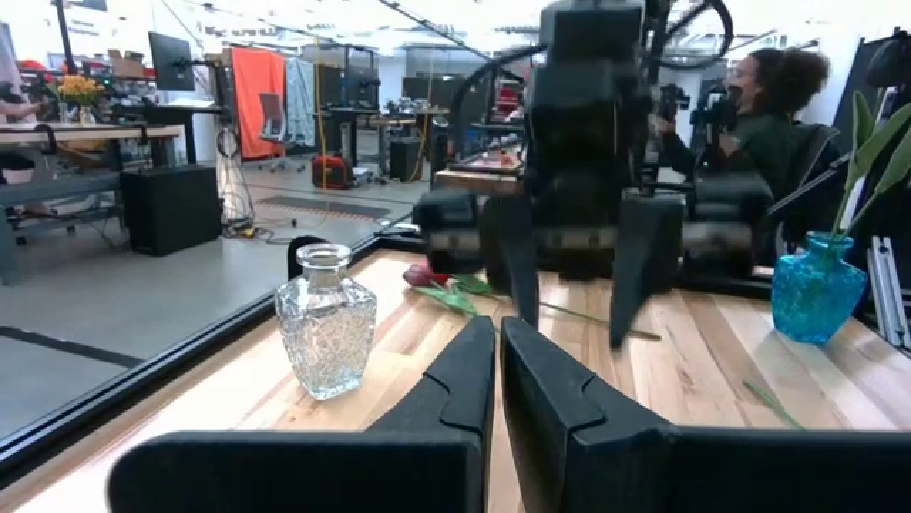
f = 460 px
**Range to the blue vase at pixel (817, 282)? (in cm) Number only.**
52.0

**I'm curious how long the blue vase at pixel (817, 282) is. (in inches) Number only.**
5.3

